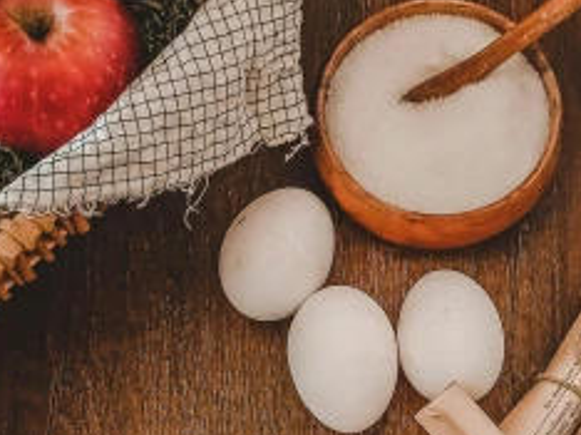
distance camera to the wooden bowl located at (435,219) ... 76.6cm
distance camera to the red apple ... 70.6cm
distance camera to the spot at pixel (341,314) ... 76.8cm
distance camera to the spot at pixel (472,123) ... 78.0cm
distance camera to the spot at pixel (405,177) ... 78.1cm
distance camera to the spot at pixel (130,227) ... 81.6cm
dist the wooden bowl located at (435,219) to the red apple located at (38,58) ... 17.1cm
